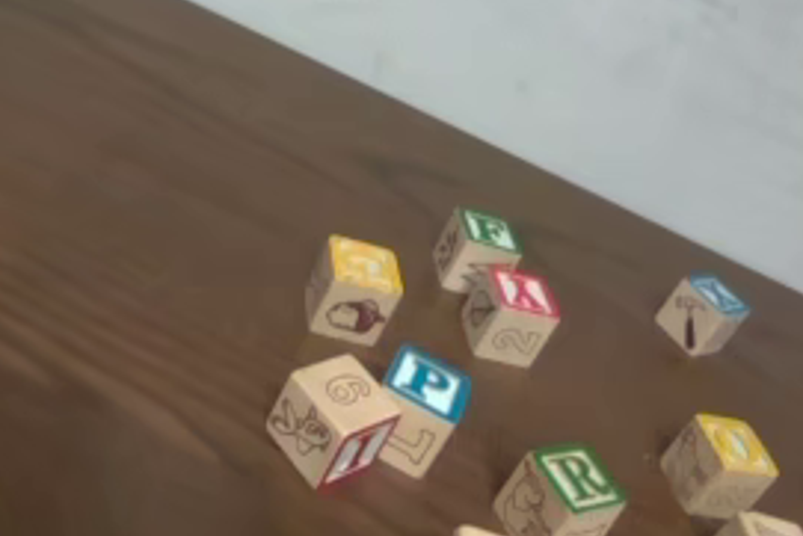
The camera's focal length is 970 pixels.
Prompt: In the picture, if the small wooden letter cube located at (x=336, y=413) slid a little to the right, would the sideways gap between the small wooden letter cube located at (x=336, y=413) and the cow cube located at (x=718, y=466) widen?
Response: no

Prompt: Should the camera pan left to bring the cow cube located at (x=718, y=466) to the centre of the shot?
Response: no

